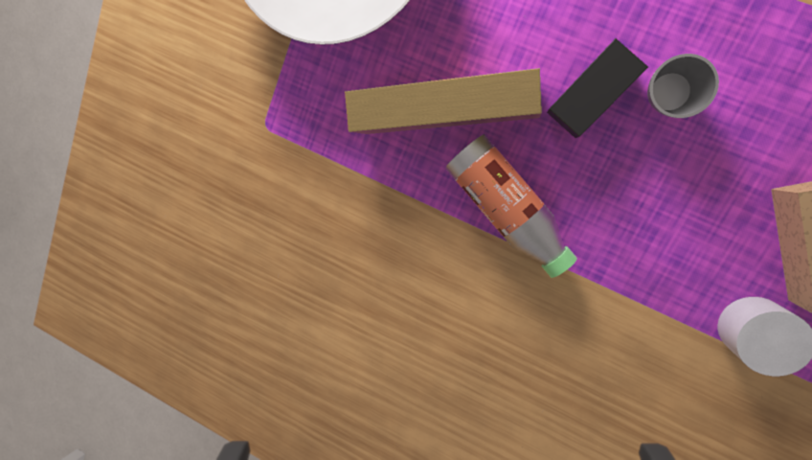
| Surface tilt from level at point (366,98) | 0° |
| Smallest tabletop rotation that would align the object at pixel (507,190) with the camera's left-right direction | 48° |
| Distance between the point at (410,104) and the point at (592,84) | 15.6 cm |
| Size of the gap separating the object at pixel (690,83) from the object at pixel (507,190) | 11.9 cm |
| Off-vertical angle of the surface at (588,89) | 90° |
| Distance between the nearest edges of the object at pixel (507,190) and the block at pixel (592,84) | 5.6 cm |
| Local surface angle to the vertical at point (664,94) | 90° |
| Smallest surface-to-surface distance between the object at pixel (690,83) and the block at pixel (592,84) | 0.6 cm |
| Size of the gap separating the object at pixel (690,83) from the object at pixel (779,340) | 17.5 cm |
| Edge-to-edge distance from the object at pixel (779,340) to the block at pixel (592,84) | 20.9 cm |
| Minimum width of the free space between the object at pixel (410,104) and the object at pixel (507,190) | 1.2 cm |
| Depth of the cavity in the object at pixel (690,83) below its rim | 3.7 cm |
